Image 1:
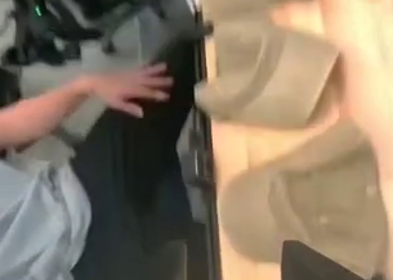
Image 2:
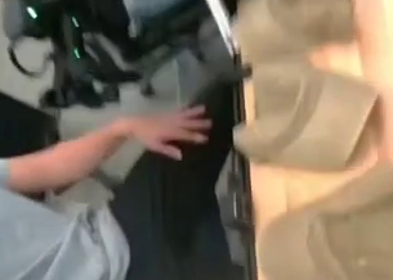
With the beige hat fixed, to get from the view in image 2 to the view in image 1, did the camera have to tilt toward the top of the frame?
no
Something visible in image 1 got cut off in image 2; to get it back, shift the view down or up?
down
